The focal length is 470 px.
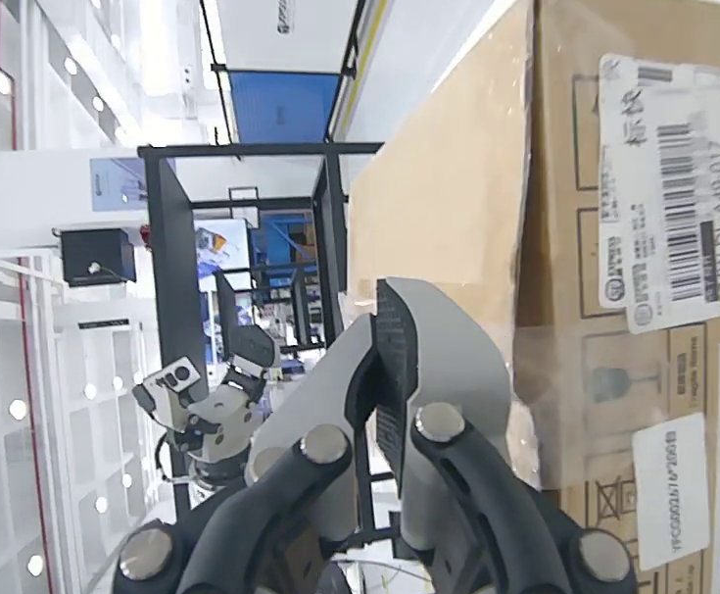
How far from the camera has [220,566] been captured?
0.062 meters

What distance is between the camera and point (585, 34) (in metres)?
0.140

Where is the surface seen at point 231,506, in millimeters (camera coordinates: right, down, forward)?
(-19, 32, 72)

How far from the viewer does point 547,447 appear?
0.146m

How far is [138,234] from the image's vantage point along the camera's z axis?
3897 mm

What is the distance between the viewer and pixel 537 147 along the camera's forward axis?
0.140 meters

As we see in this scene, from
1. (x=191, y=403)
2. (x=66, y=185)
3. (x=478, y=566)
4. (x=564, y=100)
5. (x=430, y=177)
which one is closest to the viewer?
(x=478, y=566)

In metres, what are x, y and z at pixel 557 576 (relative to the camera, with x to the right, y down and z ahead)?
(0.026, 0.038, 0.060)

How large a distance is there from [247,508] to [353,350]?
42mm

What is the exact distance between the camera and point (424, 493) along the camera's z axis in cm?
8.3

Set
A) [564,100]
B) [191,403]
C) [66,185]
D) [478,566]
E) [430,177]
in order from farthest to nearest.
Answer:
[66,185], [191,403], [430,177], [564,100], [478,566]

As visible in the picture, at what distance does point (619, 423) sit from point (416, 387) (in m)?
0.101

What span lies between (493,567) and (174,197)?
1.007 meters

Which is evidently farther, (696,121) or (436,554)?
(696,121)

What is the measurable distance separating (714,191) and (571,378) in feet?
0.271

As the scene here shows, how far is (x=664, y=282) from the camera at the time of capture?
147 mm

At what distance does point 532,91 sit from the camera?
13.9 centimetres

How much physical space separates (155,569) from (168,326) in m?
0.838

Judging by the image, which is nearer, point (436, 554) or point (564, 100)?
point (436, 554)

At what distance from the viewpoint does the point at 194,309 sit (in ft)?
3.393

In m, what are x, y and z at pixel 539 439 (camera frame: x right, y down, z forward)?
(0.056, 0.047, 0.146)

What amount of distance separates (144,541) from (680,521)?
17.3 centimetres
